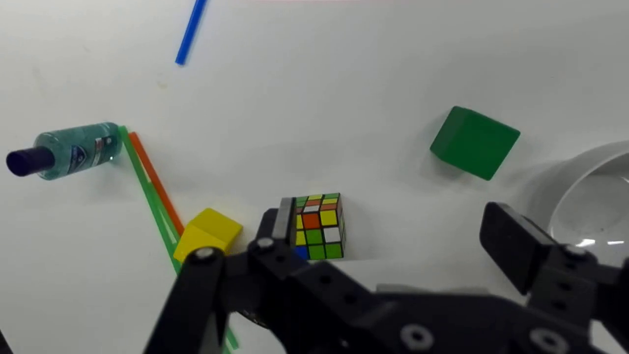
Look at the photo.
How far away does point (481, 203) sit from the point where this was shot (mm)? Somewhere near 385 millimetres.
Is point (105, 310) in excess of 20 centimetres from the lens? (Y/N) Y.
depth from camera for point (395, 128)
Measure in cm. It's 37.3 centimetres away.
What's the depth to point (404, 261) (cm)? Roughly 41.2 centimetres from the viewpoint.
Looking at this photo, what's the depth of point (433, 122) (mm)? Roughly 368 millimetres from the viewpoint.
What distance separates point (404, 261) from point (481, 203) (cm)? About 10.5 centimetres.
